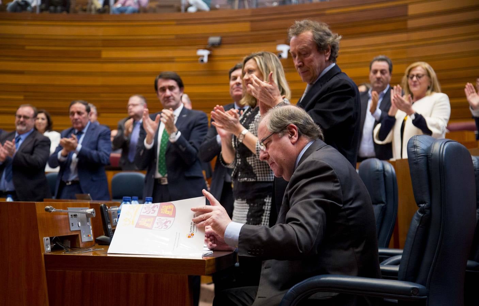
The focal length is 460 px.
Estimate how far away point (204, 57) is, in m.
6.844
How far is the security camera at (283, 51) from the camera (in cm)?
636.7
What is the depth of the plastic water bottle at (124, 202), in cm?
191.7
